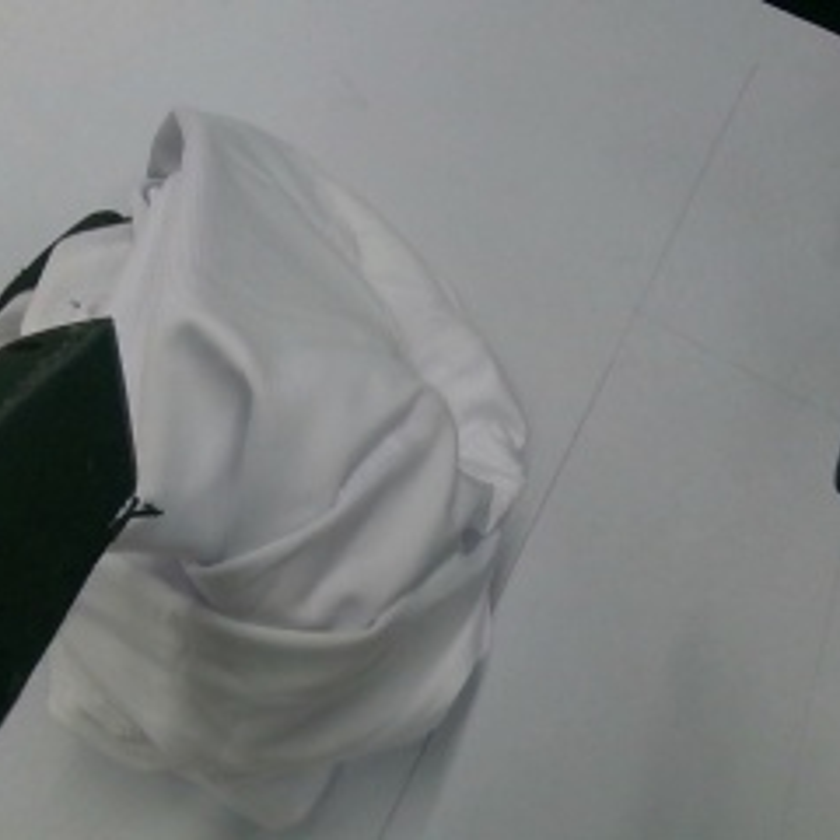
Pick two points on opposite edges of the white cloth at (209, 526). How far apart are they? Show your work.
Real size ≈ 13.6 cm
Endpoints: (52, 707), (428, 277)
Apparent size = √((428 − 52)² + (707 − 277)²) = 571 px
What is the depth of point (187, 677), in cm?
13.4
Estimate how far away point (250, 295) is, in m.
0.138
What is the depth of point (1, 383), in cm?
7.3
